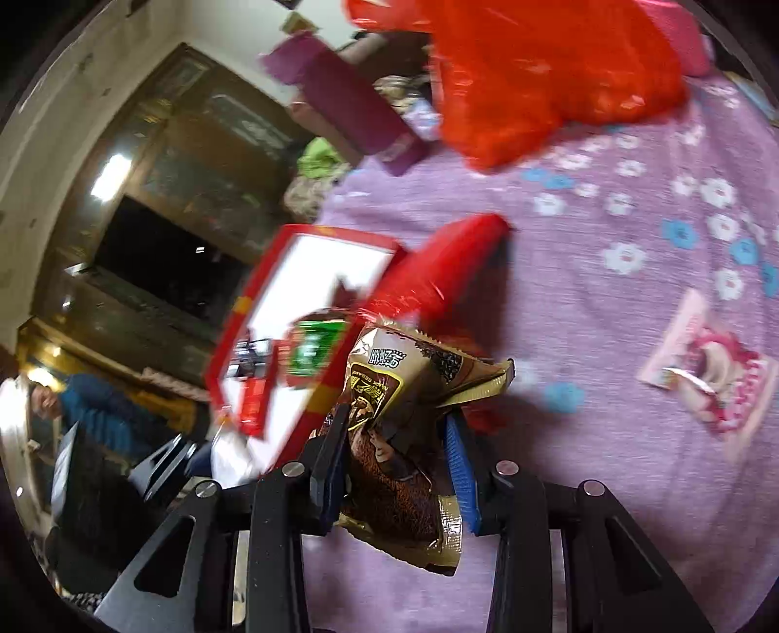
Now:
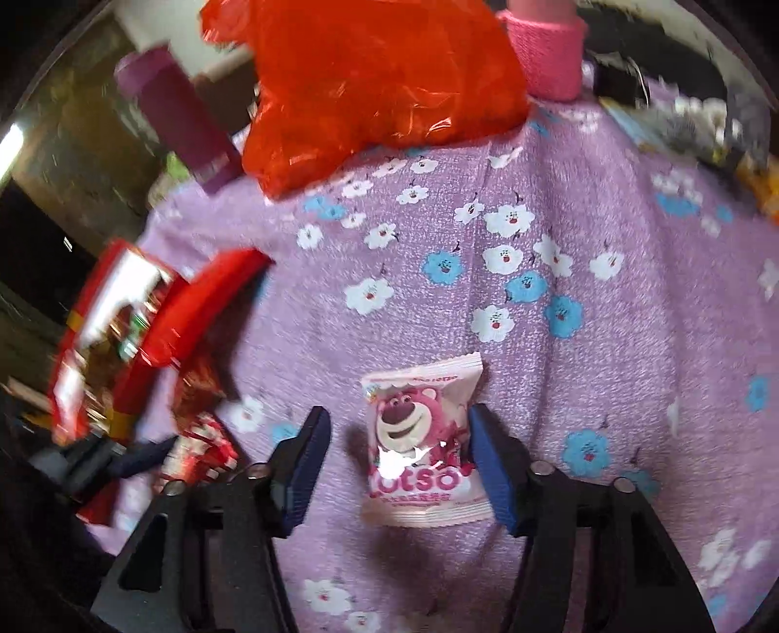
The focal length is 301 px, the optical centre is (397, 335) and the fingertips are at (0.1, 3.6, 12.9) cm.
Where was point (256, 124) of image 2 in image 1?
[451, 100]
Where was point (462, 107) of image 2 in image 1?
[641, 86]
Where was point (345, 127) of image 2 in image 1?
[544, 103]
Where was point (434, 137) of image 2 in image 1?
[625, 114]
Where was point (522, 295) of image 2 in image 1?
[744, 258]
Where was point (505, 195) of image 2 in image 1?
[706, 170]
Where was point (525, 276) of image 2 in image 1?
[742, 242]
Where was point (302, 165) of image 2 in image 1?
[513, 138]
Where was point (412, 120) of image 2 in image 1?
[602, 98]
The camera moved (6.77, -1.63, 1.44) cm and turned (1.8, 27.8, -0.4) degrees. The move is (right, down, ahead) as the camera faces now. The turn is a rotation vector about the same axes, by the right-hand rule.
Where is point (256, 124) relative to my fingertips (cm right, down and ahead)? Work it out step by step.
Same point in image 1: (451, 100)
Lens distortion: too large to triangulate
Depth ≈ 17.3 cm
Right of the camera ≈ -11.1 cm
Down from the camera ≈ -16.6 cm
Offset = (right, down, depth) - fingertips = (-11.1, -16.6, 17.3) - (0.1, 3.6, 12.9) = (-11.2, -20.2, 4.4) cm
Would closing now pinch that exact spot? no
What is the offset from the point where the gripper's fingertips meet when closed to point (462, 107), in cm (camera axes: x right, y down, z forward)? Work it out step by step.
Same point in image 1: (641, 86)
Lens distortion: too large to triangulate
Depth ≈ 16.4 cm
Right of the camera ≈ 4.6 cm
Down from the camera ≈ -16.2 cm
Offset = (right, down, depth) - fingertips = (4.6, -16.2, 16.4) - (0.1, 3.6, 12.9) = (4.5, -19.8, 3.5) cm
Would closing now pinch that exact spot? no
